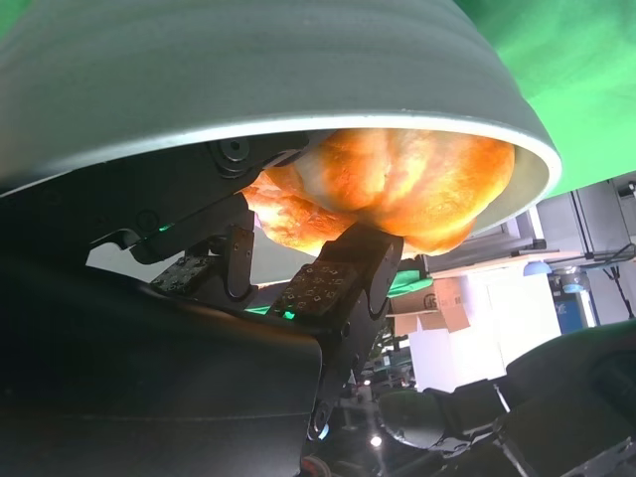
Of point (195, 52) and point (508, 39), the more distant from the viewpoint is point (508, 39).
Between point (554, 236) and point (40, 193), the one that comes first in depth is point (40, 193).
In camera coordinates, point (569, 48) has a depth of 20.8 centimeters.
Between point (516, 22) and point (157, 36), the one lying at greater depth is point (516, 22).
